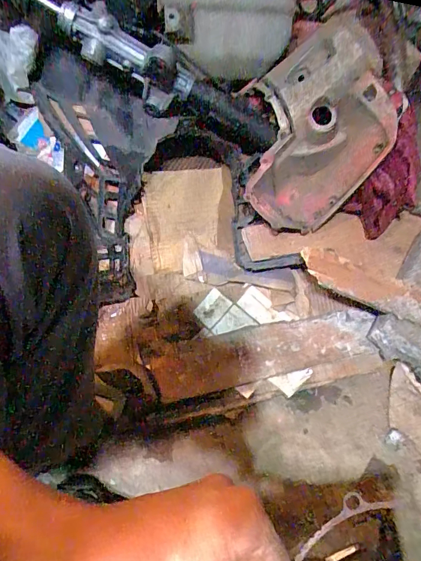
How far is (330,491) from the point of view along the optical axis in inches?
23.68

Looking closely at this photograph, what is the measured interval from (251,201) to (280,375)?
1.056 feet

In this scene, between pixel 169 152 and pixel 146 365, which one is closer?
pixel 146 365

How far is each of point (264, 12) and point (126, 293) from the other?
536 mm

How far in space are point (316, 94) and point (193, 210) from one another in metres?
0.29

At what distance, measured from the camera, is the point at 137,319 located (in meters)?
0.67

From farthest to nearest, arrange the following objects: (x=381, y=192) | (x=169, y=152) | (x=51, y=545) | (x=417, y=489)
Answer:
1. (x=169, y=152)
2. (x=381, y=192)
3. (x=417, y=489)
4. (x=51, y=545)

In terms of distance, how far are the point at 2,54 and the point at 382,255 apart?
799 millimetres

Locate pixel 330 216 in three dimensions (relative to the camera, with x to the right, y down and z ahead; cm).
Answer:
(22.6, -12.1, 72.7)

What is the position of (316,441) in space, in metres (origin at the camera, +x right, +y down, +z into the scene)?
(0.176, 0.266, 0.628)

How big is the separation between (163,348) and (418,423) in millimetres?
445

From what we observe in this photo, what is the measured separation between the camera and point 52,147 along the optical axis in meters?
0.65

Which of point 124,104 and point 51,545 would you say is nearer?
point 51,545

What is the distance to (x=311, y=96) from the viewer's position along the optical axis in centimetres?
66.3

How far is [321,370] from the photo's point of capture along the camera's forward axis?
0.65m

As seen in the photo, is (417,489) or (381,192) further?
(381,192)

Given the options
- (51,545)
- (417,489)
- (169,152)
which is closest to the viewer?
(51,545)

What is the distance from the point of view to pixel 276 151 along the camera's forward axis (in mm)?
685

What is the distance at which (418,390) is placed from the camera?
0.66 meters

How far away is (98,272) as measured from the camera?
0.71m

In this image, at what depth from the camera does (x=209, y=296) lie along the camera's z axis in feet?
2.26

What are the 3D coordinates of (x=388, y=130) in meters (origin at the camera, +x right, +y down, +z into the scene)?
(0.292, -0.247, 0.636)

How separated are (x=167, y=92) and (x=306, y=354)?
51.0 centimetres
